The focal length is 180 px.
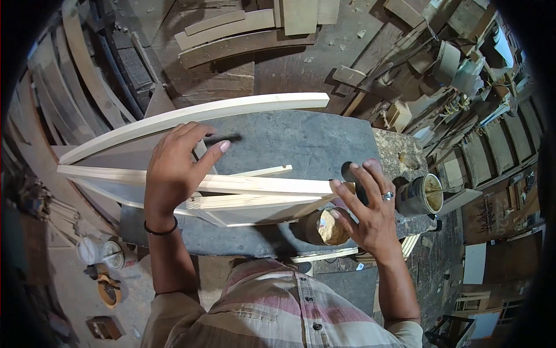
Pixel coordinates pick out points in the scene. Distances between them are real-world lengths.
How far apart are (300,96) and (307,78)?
2.206 ft

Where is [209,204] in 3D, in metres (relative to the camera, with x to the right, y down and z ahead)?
(-0.101, 0.041, 0.251)

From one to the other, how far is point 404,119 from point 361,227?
106.5 centimetres

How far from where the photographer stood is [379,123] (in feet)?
3.541

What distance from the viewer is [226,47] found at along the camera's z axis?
0.533 meters

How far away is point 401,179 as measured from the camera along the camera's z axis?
0.757 meters

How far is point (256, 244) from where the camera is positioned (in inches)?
22.72

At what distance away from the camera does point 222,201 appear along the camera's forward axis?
0.838 ft

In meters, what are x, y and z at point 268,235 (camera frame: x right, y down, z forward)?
(-0.051, 0.341, 1.001)

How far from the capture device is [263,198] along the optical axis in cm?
26.4

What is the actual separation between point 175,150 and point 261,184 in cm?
12.2

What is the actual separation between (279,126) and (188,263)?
0.631 m

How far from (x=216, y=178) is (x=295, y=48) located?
0.710 m

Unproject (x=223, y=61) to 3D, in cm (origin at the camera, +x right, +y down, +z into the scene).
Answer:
(-24.7, -53.1, 68.1)

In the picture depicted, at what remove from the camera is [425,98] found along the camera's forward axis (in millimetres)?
891

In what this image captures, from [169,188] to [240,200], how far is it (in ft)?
0.350

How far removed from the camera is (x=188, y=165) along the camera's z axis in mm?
203

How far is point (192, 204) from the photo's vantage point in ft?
0.810
